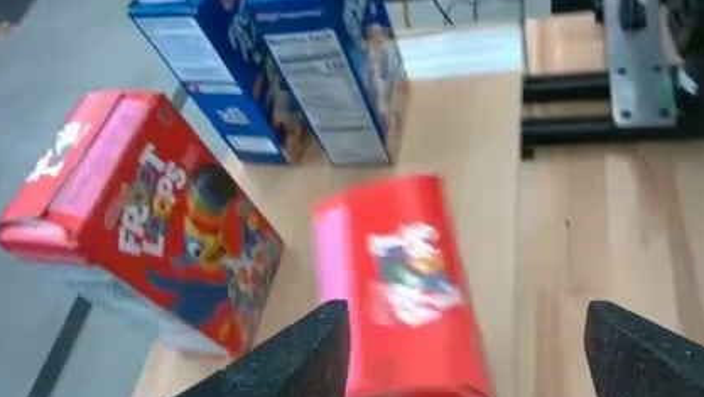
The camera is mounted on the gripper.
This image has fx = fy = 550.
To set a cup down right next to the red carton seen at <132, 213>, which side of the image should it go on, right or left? left
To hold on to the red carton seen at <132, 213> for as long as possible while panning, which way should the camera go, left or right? left
